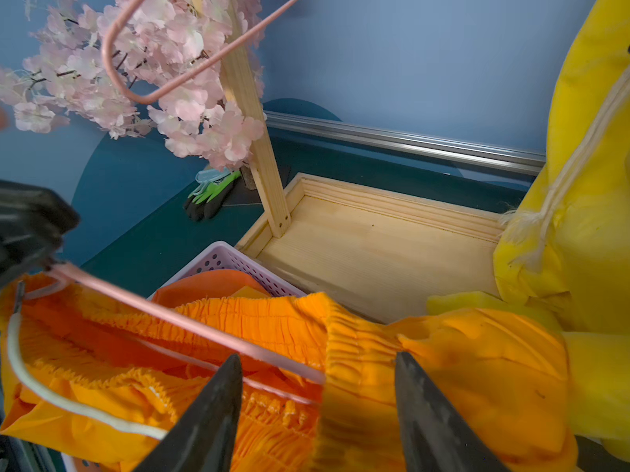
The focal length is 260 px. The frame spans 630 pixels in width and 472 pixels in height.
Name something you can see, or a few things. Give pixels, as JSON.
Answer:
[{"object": "orange waistband", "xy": [343, 327]}]

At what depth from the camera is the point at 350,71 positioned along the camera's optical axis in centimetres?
56.7

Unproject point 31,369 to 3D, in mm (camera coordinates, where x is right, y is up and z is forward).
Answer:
(-171, -74, 162)

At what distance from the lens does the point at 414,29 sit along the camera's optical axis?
0.46 meters

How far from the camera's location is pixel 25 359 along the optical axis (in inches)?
6.41

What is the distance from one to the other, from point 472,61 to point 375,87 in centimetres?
18.6

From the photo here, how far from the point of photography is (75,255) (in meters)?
0.60

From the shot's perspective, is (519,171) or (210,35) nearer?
(210,35)

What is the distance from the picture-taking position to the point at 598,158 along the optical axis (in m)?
0.21

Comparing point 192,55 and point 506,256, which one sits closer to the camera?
point 192,55

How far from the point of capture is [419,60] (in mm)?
481

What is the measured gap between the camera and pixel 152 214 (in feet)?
2.21

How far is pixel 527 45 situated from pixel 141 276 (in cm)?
77.1

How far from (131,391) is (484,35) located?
60.3cm

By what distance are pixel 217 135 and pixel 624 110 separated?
0.35 metres

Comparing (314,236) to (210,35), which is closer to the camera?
(210,35)

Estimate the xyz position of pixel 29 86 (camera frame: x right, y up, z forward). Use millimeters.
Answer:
(-440, 214, 392)

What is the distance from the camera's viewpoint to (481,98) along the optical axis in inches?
18.32
